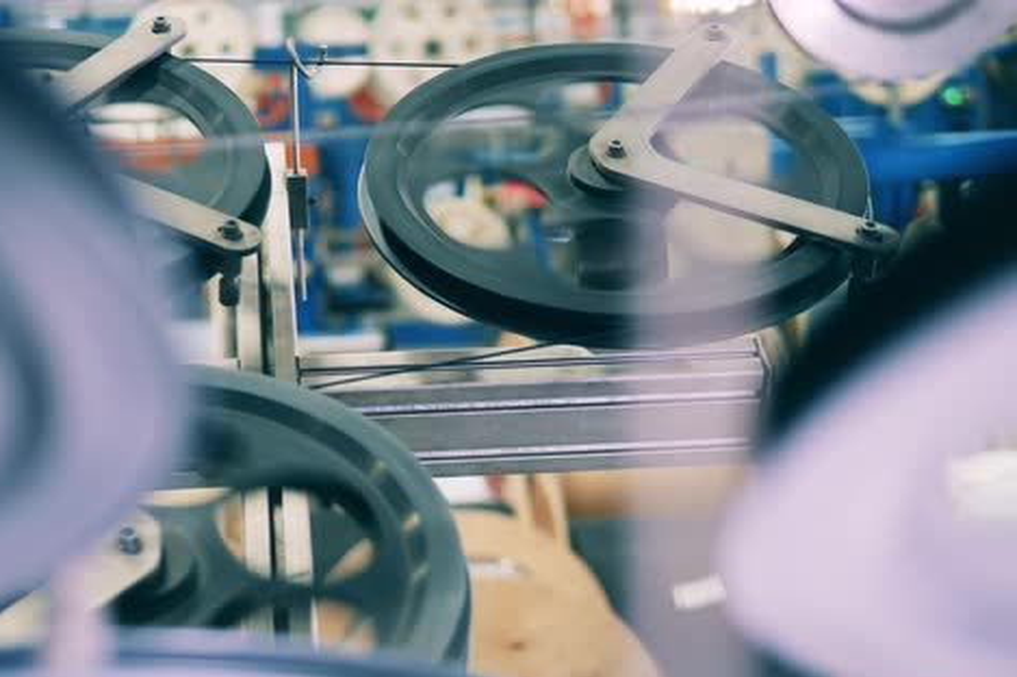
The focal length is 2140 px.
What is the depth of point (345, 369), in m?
1.286
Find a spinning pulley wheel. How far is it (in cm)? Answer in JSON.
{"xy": [616, 196], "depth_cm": 131.0}
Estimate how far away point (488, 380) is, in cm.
128.8
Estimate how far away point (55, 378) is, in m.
0.633
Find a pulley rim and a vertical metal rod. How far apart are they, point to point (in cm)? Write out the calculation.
Pulley rim: at (590, 304), depth ~ 120.3 cm
Vertical metal rod: at (295, 118), depth ~ 130.8 cm
Difference across the image ~ 20.6 cm
Depth difference = 130.8 - 120.3 = 10.5 cm
Straight-line distance = sqrt(difference across the image**2 + depth difference**2) = sqrt(20.6**2 + 10.5**2) = 23.1 cm
